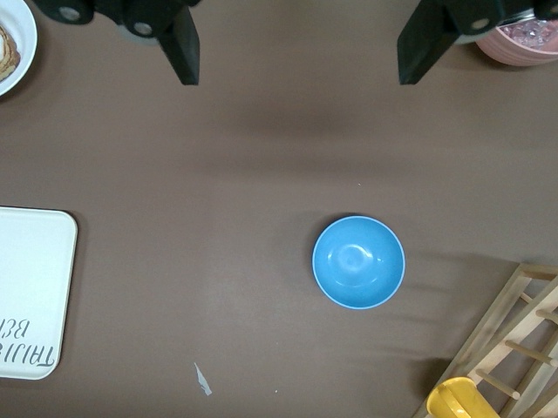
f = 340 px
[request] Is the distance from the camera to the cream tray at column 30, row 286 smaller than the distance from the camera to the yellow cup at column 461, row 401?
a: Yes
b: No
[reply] b
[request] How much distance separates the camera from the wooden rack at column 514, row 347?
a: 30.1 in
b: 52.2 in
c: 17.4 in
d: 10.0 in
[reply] c
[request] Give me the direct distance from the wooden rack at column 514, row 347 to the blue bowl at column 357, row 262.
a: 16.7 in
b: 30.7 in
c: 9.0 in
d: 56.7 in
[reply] c
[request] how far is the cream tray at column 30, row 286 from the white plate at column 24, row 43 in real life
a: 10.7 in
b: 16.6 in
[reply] b
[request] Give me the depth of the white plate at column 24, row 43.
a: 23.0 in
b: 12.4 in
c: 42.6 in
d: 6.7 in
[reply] a
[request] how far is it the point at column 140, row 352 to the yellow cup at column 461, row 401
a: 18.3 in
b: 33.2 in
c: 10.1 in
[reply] a
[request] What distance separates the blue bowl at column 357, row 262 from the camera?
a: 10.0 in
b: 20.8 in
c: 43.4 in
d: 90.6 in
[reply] b
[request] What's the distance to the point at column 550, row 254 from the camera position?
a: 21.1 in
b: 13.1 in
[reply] a
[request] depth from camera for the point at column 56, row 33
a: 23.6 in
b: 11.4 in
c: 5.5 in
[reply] a
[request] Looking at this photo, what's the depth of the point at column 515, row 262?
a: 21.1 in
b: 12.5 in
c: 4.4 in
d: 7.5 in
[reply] a
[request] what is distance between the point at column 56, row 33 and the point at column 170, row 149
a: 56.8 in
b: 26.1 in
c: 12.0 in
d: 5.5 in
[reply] c
